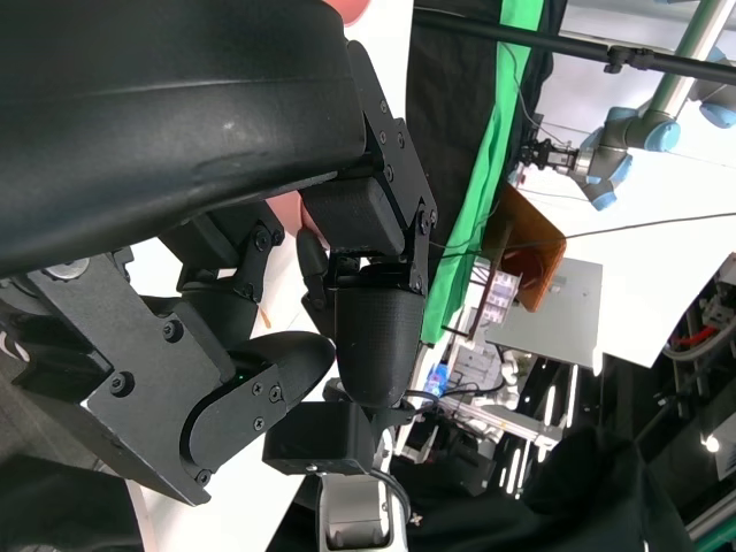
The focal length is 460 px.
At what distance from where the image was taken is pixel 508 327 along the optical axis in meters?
1.589

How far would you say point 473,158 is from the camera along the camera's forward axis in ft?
2.989

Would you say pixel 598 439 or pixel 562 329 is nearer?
pixel 598 439

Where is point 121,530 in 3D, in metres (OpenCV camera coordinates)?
(-0.511, 0.515, 0.911)

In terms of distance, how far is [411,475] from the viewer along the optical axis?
79.6 cm

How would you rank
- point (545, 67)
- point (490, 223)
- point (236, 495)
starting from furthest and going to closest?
point (490, 223), point (545, 67), point (236, 495)

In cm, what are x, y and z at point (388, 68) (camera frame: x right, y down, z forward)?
(1.7, -24.9, 54.3)

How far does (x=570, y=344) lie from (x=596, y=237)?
895 mm

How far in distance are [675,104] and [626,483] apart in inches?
34.52

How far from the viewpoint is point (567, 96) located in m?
1.948

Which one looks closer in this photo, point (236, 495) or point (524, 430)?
point (236, 495)

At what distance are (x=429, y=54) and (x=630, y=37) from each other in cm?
111.7

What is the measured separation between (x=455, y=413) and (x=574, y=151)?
2.342m

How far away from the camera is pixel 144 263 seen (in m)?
0.263

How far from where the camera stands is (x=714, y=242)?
2.020 m

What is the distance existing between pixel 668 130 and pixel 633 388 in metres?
4.895

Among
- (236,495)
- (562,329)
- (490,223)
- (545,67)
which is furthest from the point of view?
(562,329)

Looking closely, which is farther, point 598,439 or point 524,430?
point 524,430

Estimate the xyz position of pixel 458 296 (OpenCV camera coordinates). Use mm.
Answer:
(233, 55, 1265)

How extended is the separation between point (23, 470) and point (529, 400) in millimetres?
4947

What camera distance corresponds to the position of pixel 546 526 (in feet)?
2.467

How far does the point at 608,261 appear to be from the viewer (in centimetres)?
227.4

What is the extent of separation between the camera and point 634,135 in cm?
116.1
